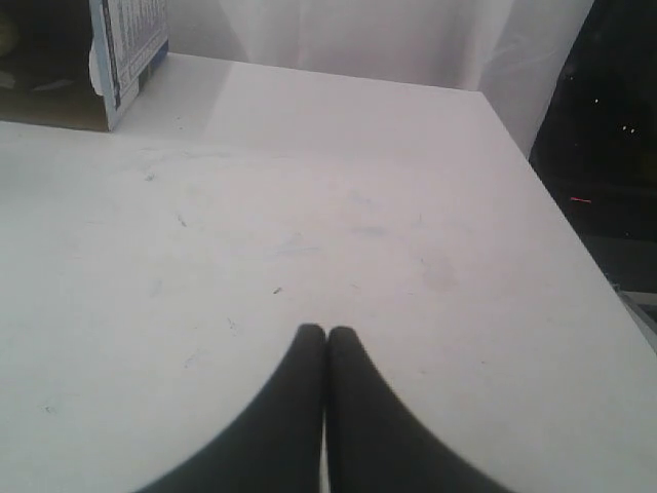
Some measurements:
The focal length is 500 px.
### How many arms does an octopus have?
Eight

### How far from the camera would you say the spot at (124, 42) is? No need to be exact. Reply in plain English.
The spot at (124, 42) sits about 0.53 metres away.

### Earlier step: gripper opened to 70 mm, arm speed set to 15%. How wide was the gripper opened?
70 mm

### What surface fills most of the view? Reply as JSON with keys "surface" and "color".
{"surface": "tabletop", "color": "white"}

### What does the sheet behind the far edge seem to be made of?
It seems to be made of thin, translucent plastic.

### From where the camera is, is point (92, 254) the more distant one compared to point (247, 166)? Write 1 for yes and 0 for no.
0

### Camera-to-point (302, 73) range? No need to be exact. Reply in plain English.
0.72 metres.

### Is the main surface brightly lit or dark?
The main surface is brightly and fairly evenly lit.

